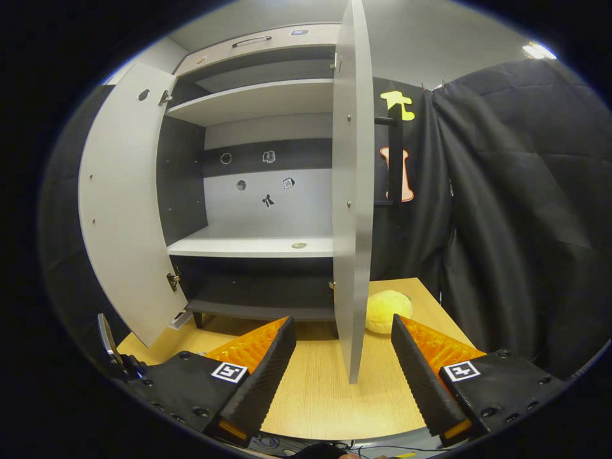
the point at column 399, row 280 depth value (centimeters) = 85.8
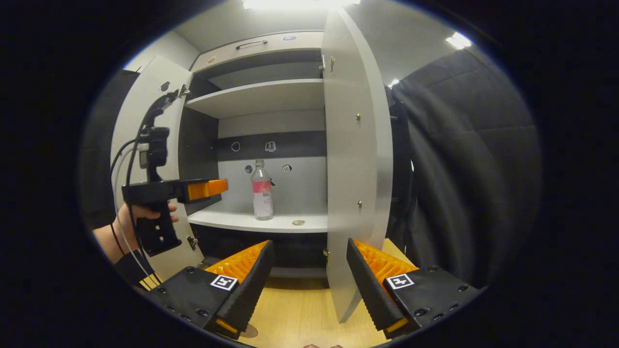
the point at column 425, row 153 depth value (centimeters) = 70.0
